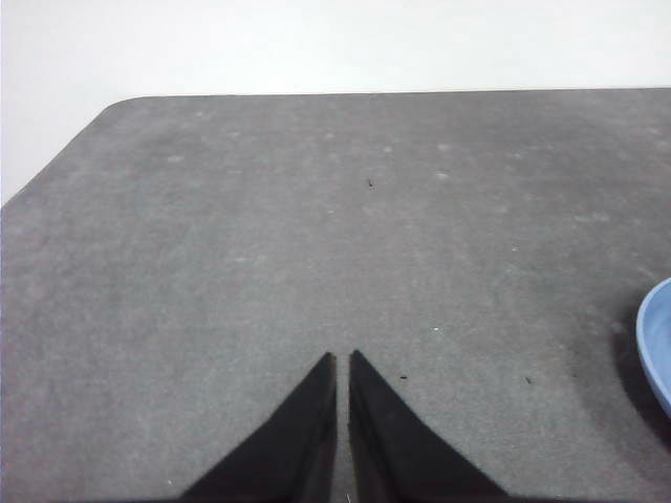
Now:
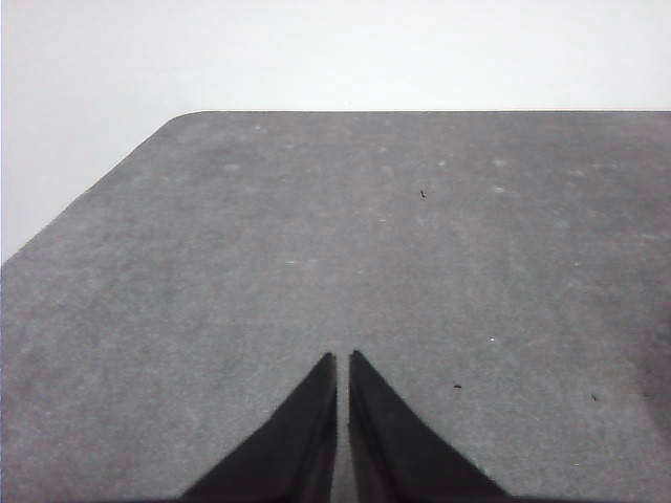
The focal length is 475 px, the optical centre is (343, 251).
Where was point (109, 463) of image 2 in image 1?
[62, 480]
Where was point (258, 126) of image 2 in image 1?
[201, 112]
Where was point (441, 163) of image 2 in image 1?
[387, 150]
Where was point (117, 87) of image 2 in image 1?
[48, 73]
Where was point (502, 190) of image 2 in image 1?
[445, 176]
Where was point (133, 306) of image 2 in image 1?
[77, 315]
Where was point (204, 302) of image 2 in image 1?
[152, 306]
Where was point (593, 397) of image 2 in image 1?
[528, 380]
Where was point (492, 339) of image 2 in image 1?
[435, 328]
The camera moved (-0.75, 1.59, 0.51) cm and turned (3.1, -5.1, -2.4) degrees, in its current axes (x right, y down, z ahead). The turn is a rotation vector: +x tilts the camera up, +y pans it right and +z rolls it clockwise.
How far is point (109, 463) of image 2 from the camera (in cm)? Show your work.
Match in image 1: (62, 480)
Lens distortion: small
Without the rotation = (62, 480) rotated by (-3.1, 5.1, 2.4) degrees = (100, 490)
Disparity in y = 490 − 463 = 27 px
Pixels from centre = 490 − 251 = 239 px
Depth = (focal length × move down − pixels from centre × move ahead) / disparity = (475 × 1.59 − 239 × 0.51) / 27 = (755.25 − 121.89) / 27 = 633.36 / 27 = 23.5 cm
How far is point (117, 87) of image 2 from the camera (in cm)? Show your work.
Match in image 1: (48, 73)
Lens distortion: small
Without the rotation = (48, 73) rotated by (-3.1, 5.1, 2.4) degrees = (115, 99)
Disparity in y = 99 − 87 = 12 px
Pixels from centre = 99 − 251 = -152 px
Depth = (focal length × move down − pixels from centre × move ahead) / disparity = (475 × 1.59 − (-152) × 0.51) / 12 = (755.25 − (-77.52)) / 12 = 832.77 / 12 = 69.4 cm
